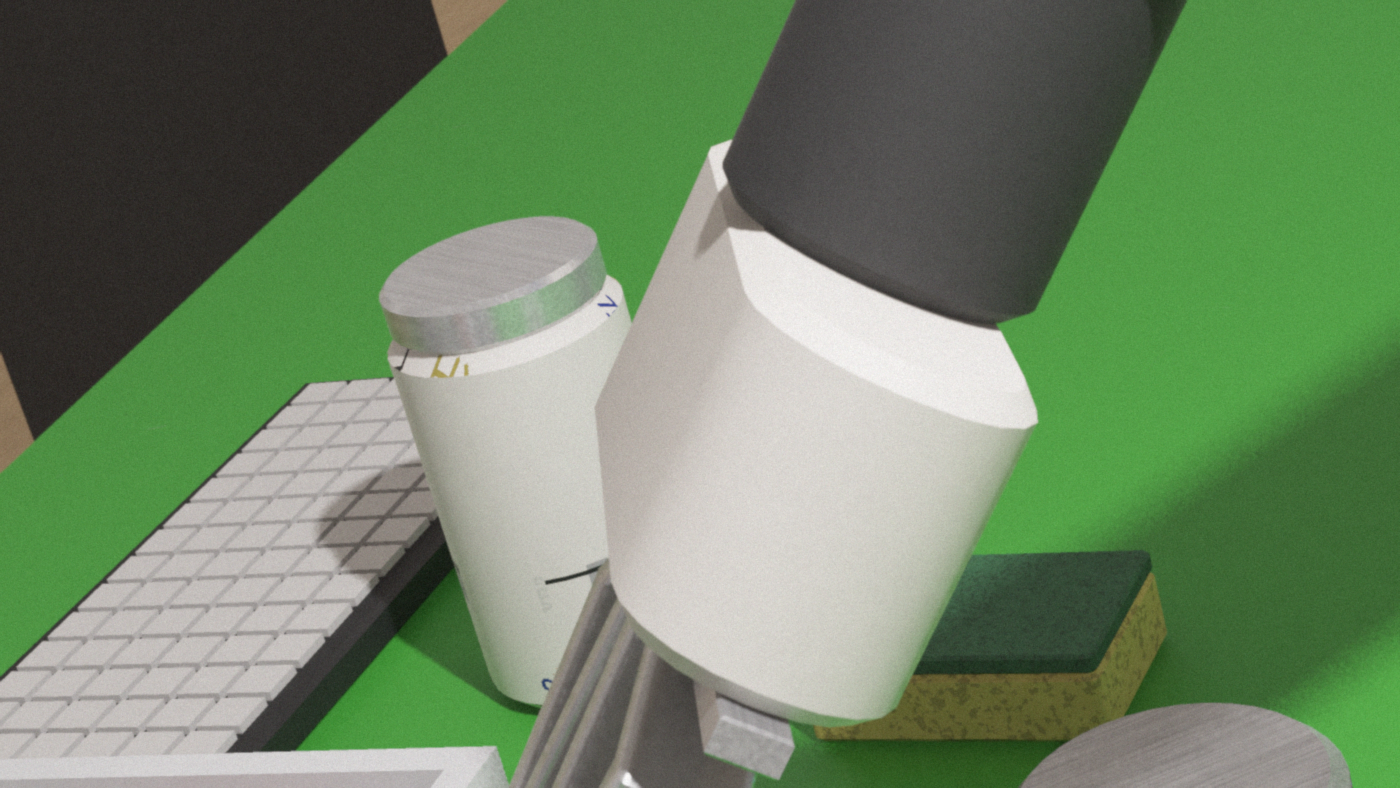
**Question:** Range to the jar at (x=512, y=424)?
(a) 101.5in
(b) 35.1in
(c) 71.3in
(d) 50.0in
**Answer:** b

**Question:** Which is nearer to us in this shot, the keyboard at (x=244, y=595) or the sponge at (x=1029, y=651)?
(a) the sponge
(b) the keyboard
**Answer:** a

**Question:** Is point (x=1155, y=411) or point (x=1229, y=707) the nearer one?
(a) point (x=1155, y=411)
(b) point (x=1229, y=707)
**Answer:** b

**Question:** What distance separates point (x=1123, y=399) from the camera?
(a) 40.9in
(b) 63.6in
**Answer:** a

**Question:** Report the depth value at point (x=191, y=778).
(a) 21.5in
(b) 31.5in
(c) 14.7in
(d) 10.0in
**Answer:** b

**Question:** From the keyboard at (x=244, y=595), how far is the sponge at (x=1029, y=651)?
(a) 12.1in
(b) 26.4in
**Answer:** a

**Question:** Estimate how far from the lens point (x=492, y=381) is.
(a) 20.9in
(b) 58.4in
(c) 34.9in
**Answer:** c

